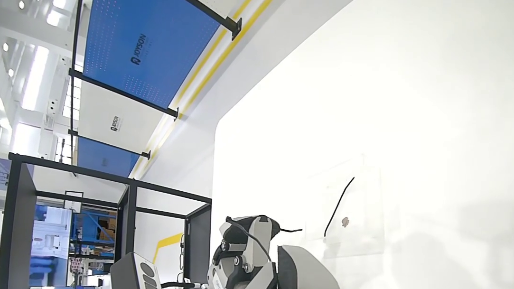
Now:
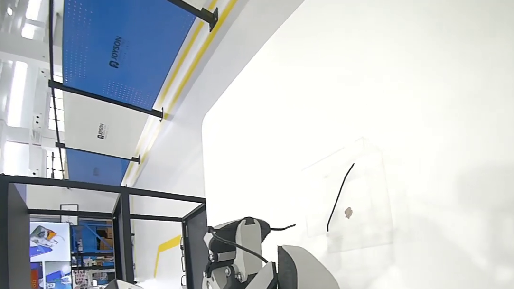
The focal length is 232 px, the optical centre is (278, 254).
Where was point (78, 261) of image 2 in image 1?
[75, 248]
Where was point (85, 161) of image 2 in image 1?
[95, 151]
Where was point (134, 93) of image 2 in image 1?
[152, 90]
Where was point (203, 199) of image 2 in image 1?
[209, 199]
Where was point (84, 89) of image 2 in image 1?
[103, 81]
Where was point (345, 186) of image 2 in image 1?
[344, 197]
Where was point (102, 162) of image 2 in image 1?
[112, 153]
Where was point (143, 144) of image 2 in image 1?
[155, 141]
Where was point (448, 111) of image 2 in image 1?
[444, 137]
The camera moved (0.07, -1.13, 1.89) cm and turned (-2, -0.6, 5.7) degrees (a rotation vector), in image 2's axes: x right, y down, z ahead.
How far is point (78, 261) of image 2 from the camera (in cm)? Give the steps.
In image 1: (75, 248)
Lens distortion: small
With the camera's turn undone = (75, 248) rotated by (2, 0.6, -5.7) degrees = (79, 260)
Shift in x = 79 − 78 = 1 px, too small to triangulate
Depth ≈ 319.4 cm
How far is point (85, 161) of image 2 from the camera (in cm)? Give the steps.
In image 1: (95, 151)
Lens distortion: too large to triangulate
Depth ≈ 350.2 cm
